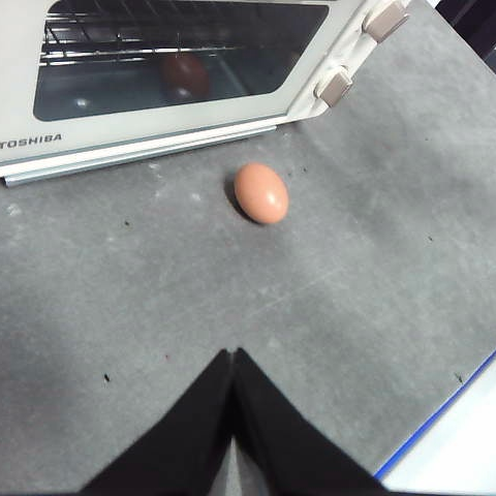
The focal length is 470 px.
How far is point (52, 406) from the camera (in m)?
0.279
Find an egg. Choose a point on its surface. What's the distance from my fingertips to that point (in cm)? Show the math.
Where the fingertips would meet: pixel (236, 361), depth: about 12.3 cm
Egg: pixel (261, 193), depth: about 40.9 cm
Ahead = object depth - fingertip depth = 40.9 - 12.3 = 28.6 cm
Right of the fingertips: about 2.4 cm
Down from the fingertips: about -7.8 cm
Total distance = sqrt(ahead^2 + right^2 + down^2) = sqrt(28.6^2 + 2.4^2 + (-7.8)^2) = 29.7 cm
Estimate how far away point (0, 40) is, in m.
0.227
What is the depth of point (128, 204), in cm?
37.8
